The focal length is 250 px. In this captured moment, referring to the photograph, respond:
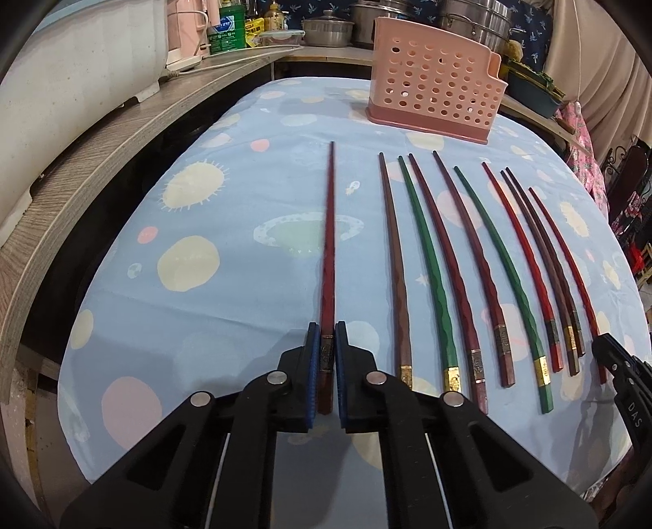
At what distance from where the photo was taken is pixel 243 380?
0.372ft

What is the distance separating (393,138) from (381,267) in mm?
182

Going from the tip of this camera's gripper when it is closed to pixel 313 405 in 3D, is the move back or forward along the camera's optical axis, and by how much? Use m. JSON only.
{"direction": "back", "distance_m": 0.060}

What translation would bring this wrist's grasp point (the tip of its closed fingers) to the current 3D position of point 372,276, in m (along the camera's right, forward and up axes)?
(0.028, 0.021, 0.027)

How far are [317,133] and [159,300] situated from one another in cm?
23.0

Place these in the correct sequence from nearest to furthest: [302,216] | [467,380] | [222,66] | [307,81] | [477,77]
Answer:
[467,380], [302,216], [477,77], [222,66], [307,81]

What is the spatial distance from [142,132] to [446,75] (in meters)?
0.335

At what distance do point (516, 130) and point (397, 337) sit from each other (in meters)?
0.562

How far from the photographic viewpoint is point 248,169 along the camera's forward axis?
21.2cm

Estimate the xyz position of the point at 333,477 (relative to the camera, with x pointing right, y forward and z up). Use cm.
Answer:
(0.3, 8.6, -10.1)

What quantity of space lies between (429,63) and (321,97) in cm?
18.7

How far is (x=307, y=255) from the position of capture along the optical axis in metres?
0.159

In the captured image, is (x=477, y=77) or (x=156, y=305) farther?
(x=477, y=77)

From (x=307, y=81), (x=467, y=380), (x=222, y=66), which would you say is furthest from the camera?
(x=307, y=81)

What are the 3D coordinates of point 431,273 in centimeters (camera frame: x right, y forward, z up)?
(6.8, 15.3, -0.6)

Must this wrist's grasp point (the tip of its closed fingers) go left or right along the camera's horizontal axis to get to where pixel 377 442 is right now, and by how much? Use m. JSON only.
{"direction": "right", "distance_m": 0.025}

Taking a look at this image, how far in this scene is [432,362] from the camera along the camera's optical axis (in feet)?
0.398

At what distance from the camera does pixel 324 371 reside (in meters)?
0.117

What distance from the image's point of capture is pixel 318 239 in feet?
0.548

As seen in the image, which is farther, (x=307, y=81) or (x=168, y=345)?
(x=307, y=81)

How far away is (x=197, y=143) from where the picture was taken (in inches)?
9.79

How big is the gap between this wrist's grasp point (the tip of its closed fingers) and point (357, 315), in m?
0.019

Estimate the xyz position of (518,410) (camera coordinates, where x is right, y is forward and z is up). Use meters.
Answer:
(0.116, 0.099, -0.089)

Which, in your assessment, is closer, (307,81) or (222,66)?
(222,66)

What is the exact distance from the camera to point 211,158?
8.83 inches

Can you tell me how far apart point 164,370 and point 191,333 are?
2.8 cm

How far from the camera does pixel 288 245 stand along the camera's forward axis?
0.163m
